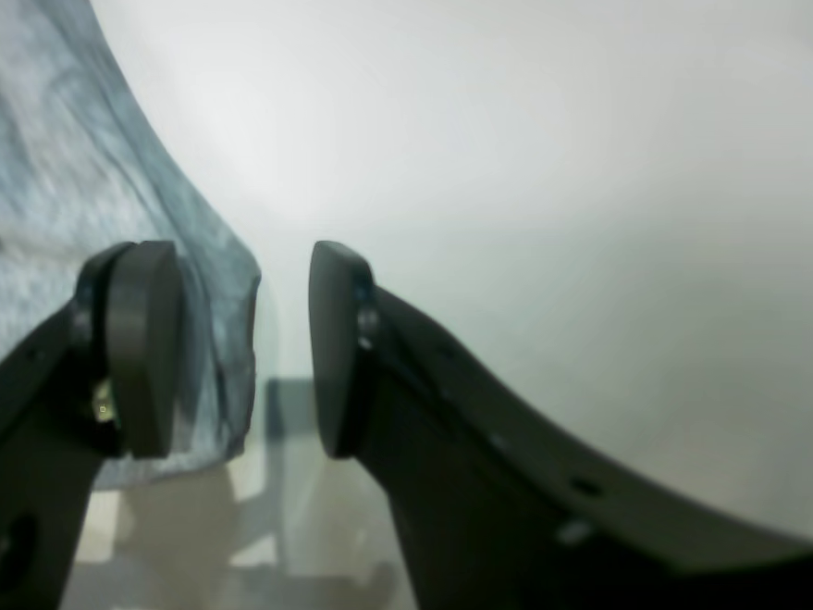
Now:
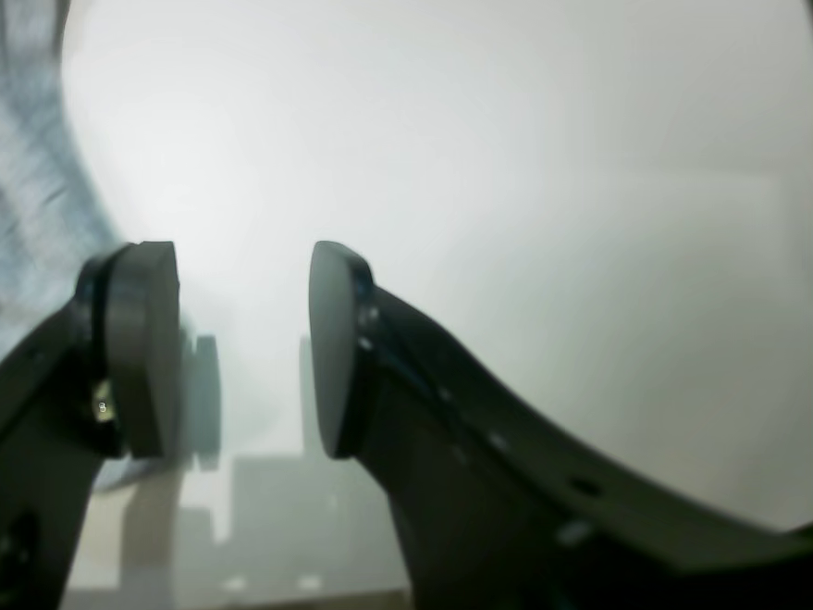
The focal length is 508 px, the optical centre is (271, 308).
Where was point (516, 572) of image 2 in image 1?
on the gripper
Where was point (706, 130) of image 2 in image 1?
out of view
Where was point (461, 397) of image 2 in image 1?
on the gripper
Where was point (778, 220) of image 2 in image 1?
out of view
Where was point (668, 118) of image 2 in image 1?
out of view
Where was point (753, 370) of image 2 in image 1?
out of view
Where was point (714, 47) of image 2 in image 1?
out of view
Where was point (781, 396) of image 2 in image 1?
out of view
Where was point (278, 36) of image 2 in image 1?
out of view
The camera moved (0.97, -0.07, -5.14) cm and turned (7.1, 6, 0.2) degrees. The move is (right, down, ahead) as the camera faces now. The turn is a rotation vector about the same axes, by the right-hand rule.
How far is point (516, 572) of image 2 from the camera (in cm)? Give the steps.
In image 1: it moves with the camera, so can't triangulate
Depth by eye ≈ 5.5 cm
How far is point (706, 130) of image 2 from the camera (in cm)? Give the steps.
In image 1: out of view, so can't triangulate
Depth by eye ≈ 19.8 cm
